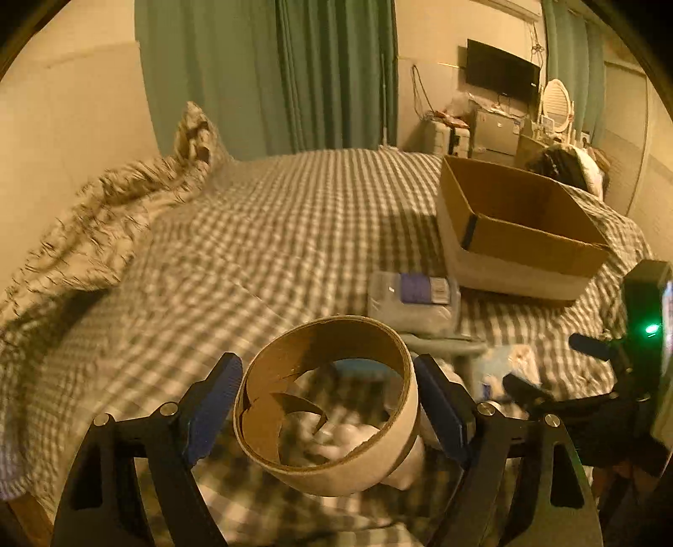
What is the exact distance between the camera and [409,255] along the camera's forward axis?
33.9cm

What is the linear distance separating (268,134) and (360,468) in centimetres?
184.2

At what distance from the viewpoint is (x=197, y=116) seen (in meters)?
0.450

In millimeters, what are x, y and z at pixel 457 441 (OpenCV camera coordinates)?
(40, 47, 62)

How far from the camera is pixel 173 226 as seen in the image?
34.9 cm

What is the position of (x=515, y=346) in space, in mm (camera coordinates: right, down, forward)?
(187, 58, 203)

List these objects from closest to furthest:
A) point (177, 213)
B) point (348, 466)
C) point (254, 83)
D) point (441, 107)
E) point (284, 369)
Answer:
point (348, 466) → point (284, 369) → point (177, 213) → point (254, 83) → point (441, 107)

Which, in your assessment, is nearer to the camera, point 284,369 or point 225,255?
point 284,369

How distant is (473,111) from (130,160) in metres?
2.041

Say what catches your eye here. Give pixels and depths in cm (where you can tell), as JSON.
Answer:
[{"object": "wide cardboard tape ring", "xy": [358, 455]}, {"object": "grey checked bed", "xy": [253, 236], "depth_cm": 37.7}, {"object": "rumpled patterned duvet", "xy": [84, 219]}, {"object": "open cardboard box", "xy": [517, 236], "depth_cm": 19.9}]

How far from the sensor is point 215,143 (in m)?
0.538

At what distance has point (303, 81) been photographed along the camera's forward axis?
165.1 cm

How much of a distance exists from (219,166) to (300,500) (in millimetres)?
764

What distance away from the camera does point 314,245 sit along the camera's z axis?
36.8 cm

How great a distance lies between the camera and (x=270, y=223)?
399 millimetres

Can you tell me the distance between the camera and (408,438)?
79mm

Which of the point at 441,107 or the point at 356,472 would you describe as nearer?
the point at 356,472

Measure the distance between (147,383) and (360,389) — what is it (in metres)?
0.166
